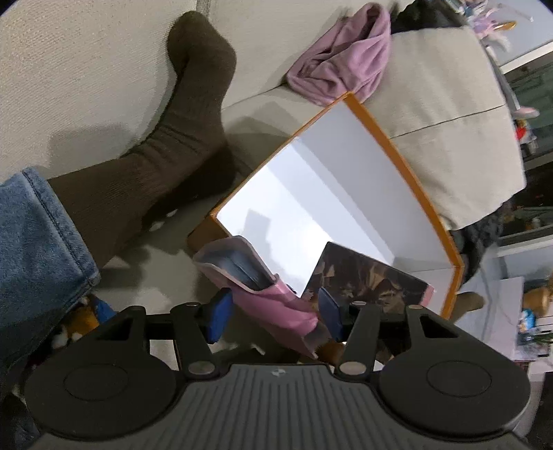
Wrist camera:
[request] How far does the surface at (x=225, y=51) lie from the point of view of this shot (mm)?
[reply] 183 millimeters, roughly.
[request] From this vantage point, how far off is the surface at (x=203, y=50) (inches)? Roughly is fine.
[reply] Its depth is about 7 inches.
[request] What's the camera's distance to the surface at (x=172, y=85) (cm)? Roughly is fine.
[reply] The camera is 21 centimeters from the surface at (x=172, y=85).
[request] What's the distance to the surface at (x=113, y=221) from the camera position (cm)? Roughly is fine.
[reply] Roughly 17 centimeters.
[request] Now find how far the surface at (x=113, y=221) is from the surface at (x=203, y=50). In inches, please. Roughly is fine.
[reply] My estimate is 6 inches.
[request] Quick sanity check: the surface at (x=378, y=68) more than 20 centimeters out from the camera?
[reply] yes
